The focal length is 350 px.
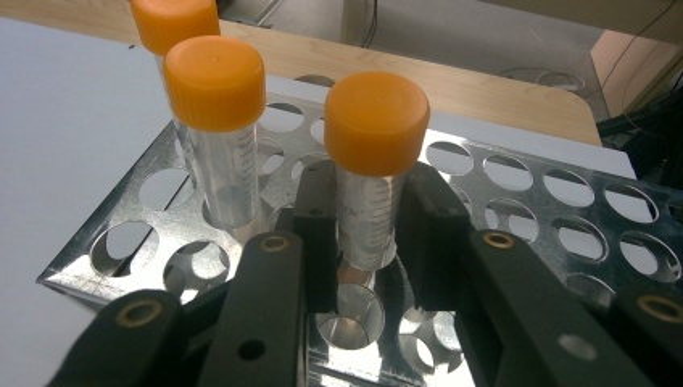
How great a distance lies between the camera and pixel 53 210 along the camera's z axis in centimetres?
19.2

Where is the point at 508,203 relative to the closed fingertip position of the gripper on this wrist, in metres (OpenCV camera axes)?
(0.052, -0.003, 0.016)

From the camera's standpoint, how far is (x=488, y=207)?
124mm

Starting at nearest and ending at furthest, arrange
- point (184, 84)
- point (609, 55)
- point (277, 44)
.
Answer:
point (184, 84)
point (277, 44)
point (609, 55)

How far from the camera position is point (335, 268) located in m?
0.076

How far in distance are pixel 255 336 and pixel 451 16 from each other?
2.126m

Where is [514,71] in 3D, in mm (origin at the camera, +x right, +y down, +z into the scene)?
(792, -554, 1588)

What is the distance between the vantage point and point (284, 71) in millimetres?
320

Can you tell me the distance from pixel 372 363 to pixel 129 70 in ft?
0.950

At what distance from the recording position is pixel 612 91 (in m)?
1.496

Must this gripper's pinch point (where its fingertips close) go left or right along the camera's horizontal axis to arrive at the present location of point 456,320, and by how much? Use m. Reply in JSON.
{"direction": "right", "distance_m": 0.017}

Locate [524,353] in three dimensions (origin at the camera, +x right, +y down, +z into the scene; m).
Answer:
(0.026, 0.023, 0.049)

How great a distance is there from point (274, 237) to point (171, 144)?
0.082 meters

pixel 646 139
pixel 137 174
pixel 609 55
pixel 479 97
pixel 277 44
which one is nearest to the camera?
pixel 137 174

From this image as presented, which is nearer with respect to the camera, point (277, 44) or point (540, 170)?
point (540, 170)

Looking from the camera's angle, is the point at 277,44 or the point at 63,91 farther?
the point at 277,44

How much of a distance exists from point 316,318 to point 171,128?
0.095 metres

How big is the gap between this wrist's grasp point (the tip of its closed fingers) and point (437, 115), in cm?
18.3

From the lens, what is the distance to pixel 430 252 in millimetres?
75

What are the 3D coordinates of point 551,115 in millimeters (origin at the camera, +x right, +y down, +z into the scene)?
(192, -71, 317)

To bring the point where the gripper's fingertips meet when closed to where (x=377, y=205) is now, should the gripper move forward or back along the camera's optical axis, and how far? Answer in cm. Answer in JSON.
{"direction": "back", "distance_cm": 3.7}

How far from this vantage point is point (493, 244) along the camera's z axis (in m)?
0.070

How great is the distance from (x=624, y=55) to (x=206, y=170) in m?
1.939

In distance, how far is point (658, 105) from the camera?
1003 millimetres

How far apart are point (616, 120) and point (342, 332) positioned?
132.9 centimetres

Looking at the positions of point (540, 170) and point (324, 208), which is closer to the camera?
point (324, 208)

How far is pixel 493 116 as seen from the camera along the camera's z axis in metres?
0.307
